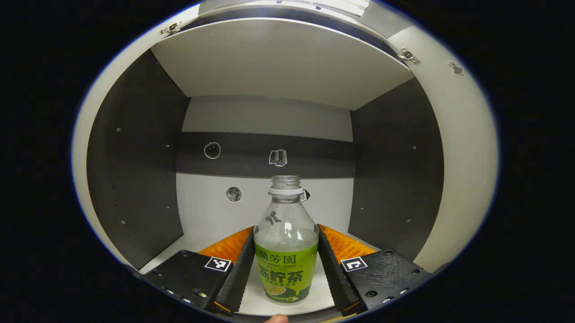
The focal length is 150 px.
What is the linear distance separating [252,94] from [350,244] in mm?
401

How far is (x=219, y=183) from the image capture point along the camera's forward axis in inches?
12.41

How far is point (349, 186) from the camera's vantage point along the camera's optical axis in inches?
15.32

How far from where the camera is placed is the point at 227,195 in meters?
0.32

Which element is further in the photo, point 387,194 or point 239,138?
point 239,138

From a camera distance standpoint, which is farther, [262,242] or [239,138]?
[239,138]

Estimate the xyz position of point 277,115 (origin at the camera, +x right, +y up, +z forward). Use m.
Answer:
(-0.025, 0.142, 0.352)

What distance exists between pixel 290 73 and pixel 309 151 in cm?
22.2

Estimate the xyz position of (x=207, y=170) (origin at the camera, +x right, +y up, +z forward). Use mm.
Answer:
(-193, -18, 310)

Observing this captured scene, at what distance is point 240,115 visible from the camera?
1.088 ft

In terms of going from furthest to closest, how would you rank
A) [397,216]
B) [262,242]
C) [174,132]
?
[174,132] → [397,216] → [262,242]

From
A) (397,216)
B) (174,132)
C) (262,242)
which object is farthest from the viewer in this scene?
(174,132)

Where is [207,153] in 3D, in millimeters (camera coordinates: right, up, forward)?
(-195, 29, 311)

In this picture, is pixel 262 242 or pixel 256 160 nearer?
pixel 262 242

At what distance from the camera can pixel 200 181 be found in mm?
305

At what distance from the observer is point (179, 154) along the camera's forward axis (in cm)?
29.3

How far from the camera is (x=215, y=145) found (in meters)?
0.32

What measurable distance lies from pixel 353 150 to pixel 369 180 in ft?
0.39

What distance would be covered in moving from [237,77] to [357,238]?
56.6 cm

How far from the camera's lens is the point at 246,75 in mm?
247

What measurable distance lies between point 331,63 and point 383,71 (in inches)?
4.48

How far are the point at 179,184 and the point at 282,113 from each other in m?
0.34

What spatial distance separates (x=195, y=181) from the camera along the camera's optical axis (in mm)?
301
